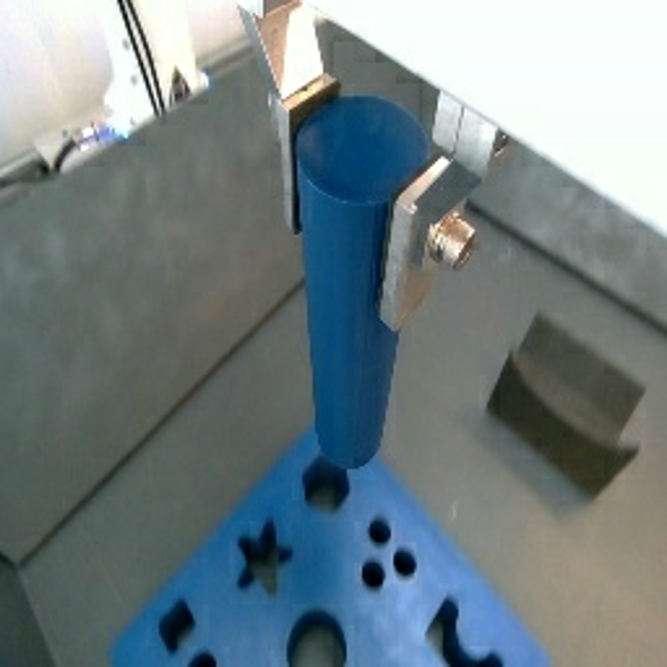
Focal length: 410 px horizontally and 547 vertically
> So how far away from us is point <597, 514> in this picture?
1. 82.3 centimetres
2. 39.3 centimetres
2
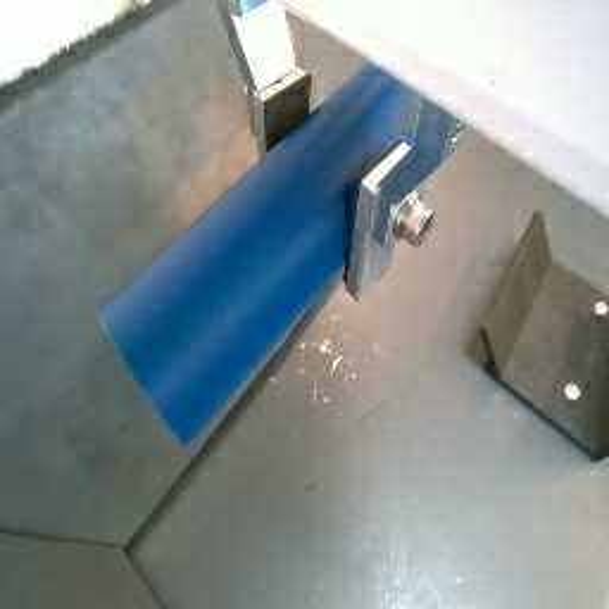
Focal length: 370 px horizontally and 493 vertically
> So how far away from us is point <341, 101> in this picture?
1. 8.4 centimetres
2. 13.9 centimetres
2
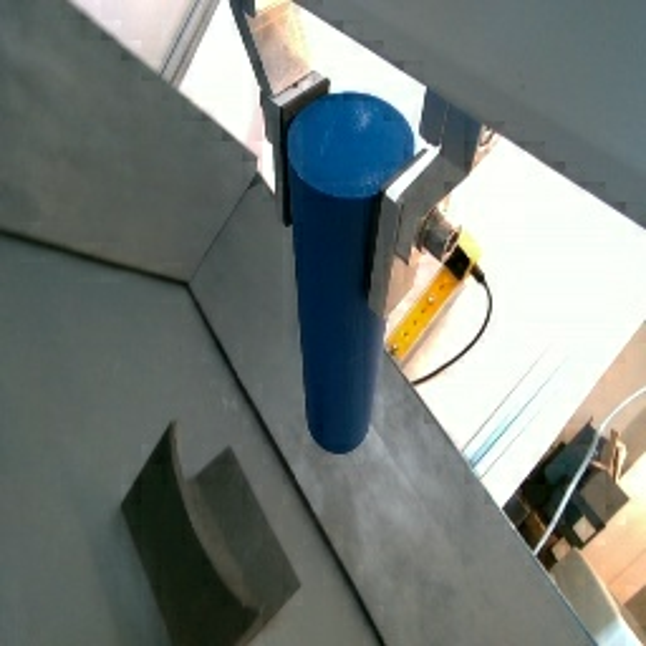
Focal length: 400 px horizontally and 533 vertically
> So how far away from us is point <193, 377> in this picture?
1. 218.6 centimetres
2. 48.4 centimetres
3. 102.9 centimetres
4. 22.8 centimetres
2
